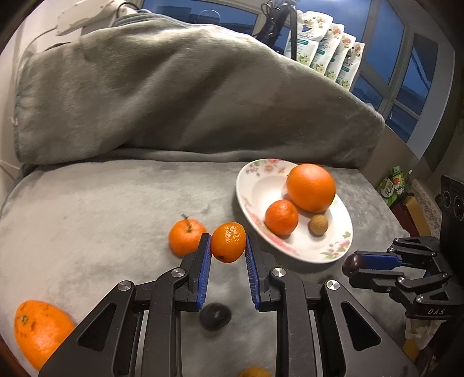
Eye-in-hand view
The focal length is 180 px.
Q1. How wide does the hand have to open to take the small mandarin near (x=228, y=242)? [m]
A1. 0.023 metres wide.

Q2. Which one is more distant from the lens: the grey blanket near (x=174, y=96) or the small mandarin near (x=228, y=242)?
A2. The grey blanket lies farther out.

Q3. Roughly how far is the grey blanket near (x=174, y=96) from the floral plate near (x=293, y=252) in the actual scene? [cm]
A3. About 22.6 centimetres apart.

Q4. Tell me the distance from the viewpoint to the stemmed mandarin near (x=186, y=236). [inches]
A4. It's 5.8 inches away.

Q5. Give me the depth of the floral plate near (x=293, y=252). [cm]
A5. 15.9 centimetres, roughly.

